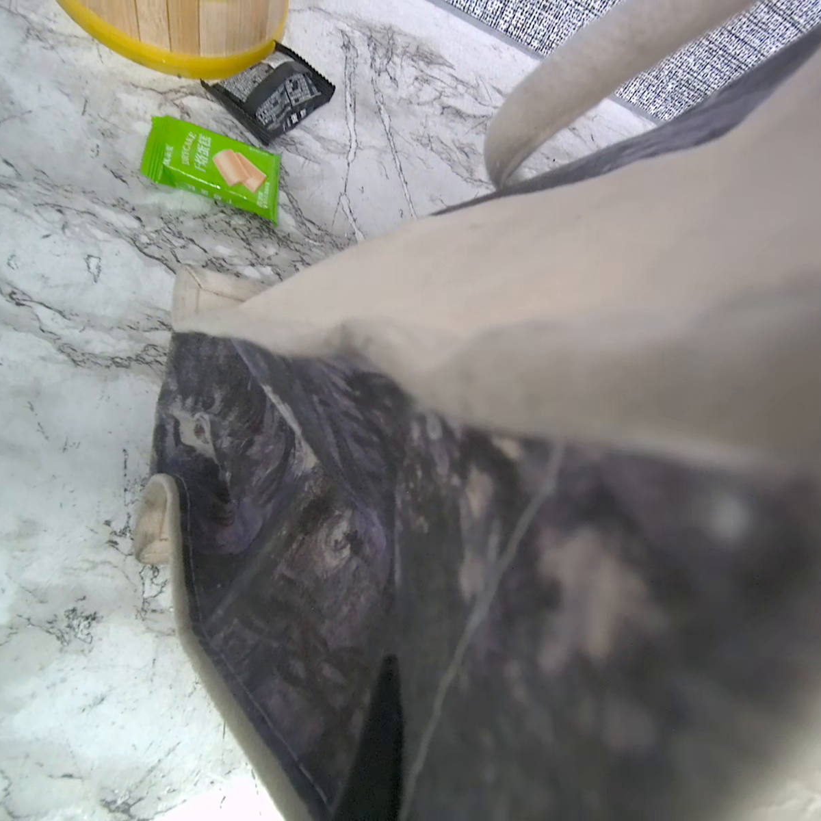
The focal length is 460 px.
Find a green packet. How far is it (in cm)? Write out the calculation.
Location: (214, 171)
Edges: (205, 195), (226, 136)
Size in pixels = sqrt((226 - 205)^2 + (195 - 136)^2) = 63 px
True size: about 4.2 cm
Depth = focal length * true size / size in pixels = 460 * 4.2 / 63 = 30.7 cm
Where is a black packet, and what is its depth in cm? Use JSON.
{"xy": [275, 100], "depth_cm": 31.3}
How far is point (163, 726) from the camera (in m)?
0.22
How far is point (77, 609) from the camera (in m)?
0.22
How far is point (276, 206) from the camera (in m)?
0.32
